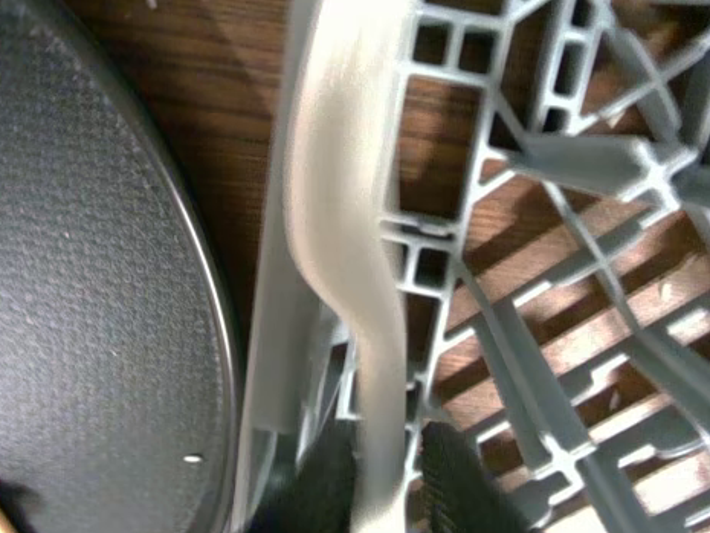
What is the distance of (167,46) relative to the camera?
0.551 ft

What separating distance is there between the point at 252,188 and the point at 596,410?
0.154 metres

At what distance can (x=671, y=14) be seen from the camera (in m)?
0.143

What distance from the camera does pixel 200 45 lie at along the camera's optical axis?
16.7 centimetres

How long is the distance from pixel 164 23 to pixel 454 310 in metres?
0.136

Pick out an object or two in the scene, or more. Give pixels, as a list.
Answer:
- white fork (339, 191)

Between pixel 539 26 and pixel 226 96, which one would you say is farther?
pixel 226 96

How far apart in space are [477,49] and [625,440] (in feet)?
0.493

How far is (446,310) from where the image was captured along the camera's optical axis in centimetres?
16.7

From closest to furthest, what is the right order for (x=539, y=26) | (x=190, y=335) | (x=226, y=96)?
(x=539, y=26)
(x=226, y=96)
(x=190, y=335)

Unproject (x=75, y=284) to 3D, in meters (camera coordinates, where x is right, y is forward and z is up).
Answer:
(-0.104, 0.192, -0.007)

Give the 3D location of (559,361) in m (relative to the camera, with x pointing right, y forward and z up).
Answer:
(0.076, 0.180, -0.035)

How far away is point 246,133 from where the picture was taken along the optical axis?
17.2cm

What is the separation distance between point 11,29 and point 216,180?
0.264 ft

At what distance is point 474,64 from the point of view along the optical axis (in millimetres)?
149

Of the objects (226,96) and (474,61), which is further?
(226,96)

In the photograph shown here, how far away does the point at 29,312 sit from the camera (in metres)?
0.197

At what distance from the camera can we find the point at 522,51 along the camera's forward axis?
0.487 feet
